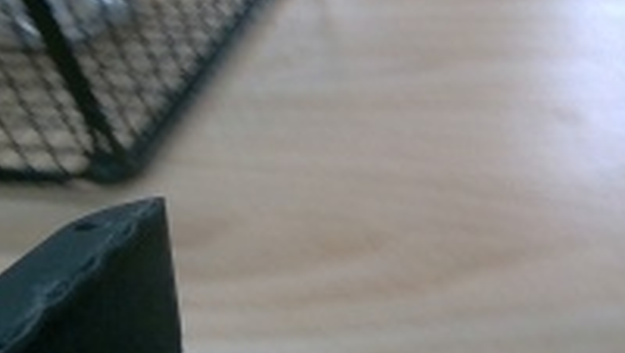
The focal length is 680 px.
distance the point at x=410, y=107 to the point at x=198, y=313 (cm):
11.1
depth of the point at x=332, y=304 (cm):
19.8
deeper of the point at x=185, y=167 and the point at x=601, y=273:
point at x=185, y=167
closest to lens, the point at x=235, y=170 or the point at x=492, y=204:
point at x=492, y=204
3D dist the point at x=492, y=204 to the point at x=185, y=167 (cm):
11.6
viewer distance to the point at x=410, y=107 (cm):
26.0
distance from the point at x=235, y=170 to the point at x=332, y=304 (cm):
7.7
